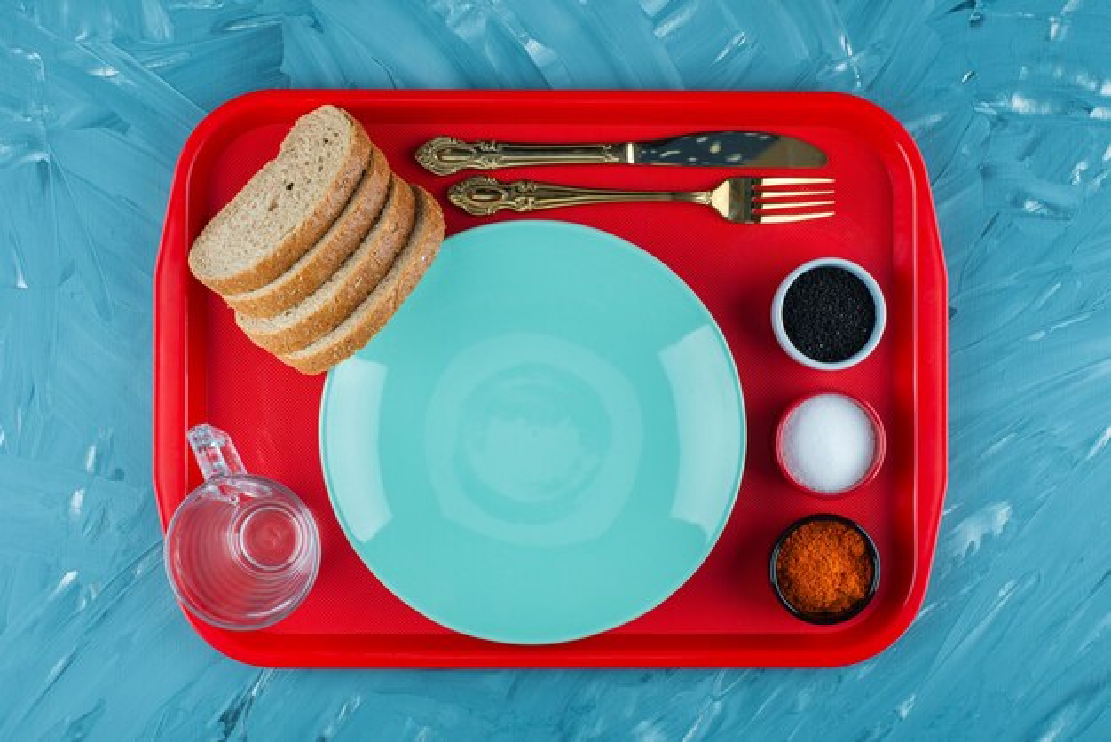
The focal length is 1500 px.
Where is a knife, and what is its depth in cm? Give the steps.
Location: (623, 153)
Endpoints: (417, 157), (819, 149)
Apparent span = √((819 - 417)² + (157 - 149)²) = 402 px
True span ≈ 21.3 cm
Depth = focal length × true span / apparent span = 1500 × 21.3 / 402 = 79.5 cm
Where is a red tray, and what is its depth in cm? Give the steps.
Location: (703, 261)
Endpoints: (155, 357), (943, 373)
Apparent span = √((943 - 155)² + (373 - 357)²) = 788 px
True span ≈ 41.9 cm
Depth = focal length × true span / apparent span = 1500 × 41.9 / 788 = 79.8 cm
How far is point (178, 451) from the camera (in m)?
0.783
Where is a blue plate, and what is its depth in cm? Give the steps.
Location: (536, 435)
Endpoints: (391, 588), (682, 283)
Apparent span = √((682 - 391)² + (588 - 283)²) = 422 px
True span ≈ 21.7 cm
Depth = focal length × true span / apparent span = 1500 × 21.7 / 422 = 77.1 cm
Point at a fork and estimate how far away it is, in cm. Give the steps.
Location: (721, 197)
Endpoints: (448, 194), (831, 201)
Apparent span = √((831 - 448)² + (201 - 194)²) = 383 px
True span ≈ 20.3 cm
Depth = focal length × true span / apparent span = 1500 × 20.3 / 383 = 79.5 cm
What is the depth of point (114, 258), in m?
0.807
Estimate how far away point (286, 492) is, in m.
0.778
